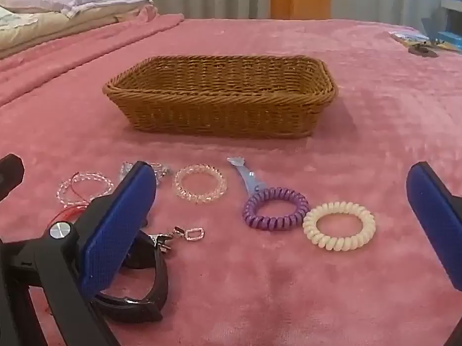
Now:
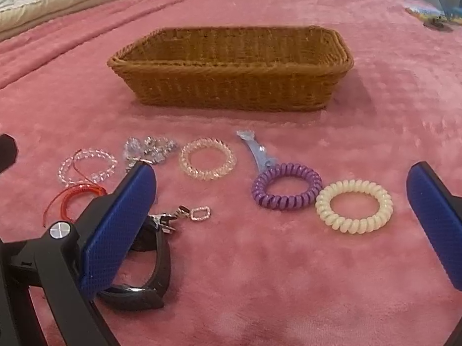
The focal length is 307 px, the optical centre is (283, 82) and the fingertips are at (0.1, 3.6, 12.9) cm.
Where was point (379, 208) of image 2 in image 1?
[363, 227]
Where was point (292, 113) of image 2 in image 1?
[280, 140]
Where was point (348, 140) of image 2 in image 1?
[333, 165]
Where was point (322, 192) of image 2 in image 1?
[309, 213]
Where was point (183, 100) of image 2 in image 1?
[175, 127]
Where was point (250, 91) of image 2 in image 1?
[239, 119]
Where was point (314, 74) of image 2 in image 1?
[301, 103]
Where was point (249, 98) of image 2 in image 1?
[238, 126]
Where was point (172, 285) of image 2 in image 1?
[169, 299]
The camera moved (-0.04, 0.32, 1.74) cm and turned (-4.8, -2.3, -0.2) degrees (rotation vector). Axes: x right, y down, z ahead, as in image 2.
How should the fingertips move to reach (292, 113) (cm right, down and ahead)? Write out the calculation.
Same point in image 1: (280, 140)
Lens distortion: small
With the camera's turn undone = (280, 140) rotated by (4.8, 2.3, 0.2) degrees = (292, 114)
Disparity in y = 114 - 113 = 1 px, too small to triangulate
Estimated depth ≈ 34.4 cm
Right of the camera = (x - centre x) × depth / focal length = (292 - 283) × 34.4 / 307 = 1.0 cm
Down from the camera = (y - centre y) × depth / focal length = (113 - 82) × 34.4 / 307 = 3.5 cm
From the fingertips = (right, down, depth) - fingertips = (1.0, 3.5, 34.4) - (0.1, 3.6, 12.9) = (0.9, -0.1, 21.5) cm
Would closing now pinch that exact spot? no
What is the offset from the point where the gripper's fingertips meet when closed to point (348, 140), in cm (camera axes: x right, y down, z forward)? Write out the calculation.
Same point in image 1: (333, 165)
Lens distortion: small
With the camera's turn undone = (333, 165) rotated by (4.8, 2.3, 0.2) degrees = (344, 139)
Disparity in x = 344 - 348 = -4 px, too small to triangulate
Estimated depth ≈ 29.1 cm
Right of the camera ≈ 6.3 cm
Down from the camera ≈ 5.6 cm
From the fingertips = (right, down, depth) - fingertips = (6.3, 5.6, 29.1) - (0.1, 3.6, 12.9) = (6.2, 2.0, 16.2) cm
Would closing now pinch that exact spot? no
